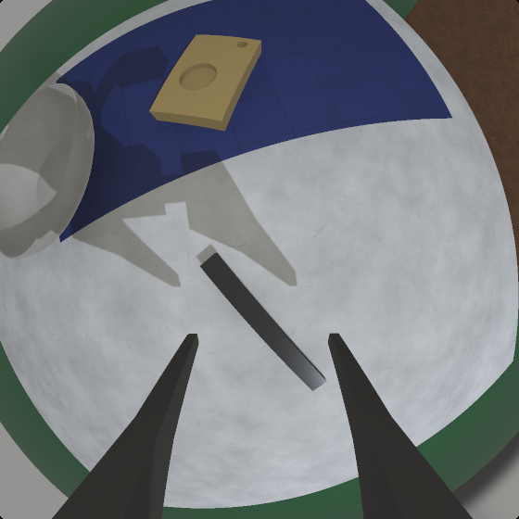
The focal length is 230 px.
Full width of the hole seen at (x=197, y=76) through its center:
0.031 m
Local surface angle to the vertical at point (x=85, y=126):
8 degrees
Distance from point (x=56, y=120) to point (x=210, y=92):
0.170 m
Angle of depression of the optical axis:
85 degrees
